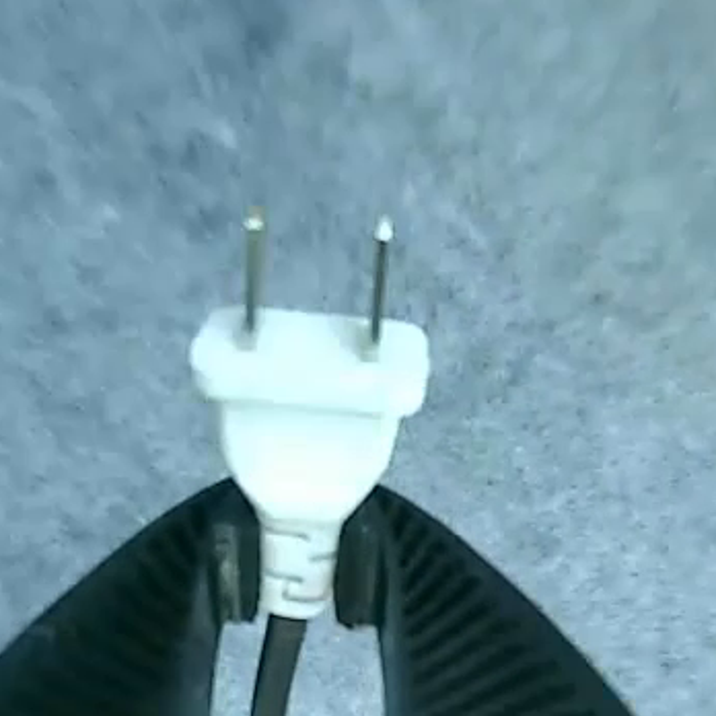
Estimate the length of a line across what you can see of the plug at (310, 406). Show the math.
Physical size ≈ 2.8 cm
Edges: (221, 432), (428, 372)
Size in pixels = sqrt((428 - 221)^2 + (432 - 372)^2) = 216 px
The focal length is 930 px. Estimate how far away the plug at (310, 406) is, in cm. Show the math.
Distance from the camera = focal length * physical size / size in pixels = 930 * 2.8 / 216 = 12.1 cm
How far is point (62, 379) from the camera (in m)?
0.210
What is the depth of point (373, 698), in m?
0.248
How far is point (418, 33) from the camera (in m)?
0.180
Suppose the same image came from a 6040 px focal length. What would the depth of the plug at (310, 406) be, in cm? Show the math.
Distance from the camera = focal length * physical size / size in pixels = 6040 * 2.8 / 216 = 78.3 cm
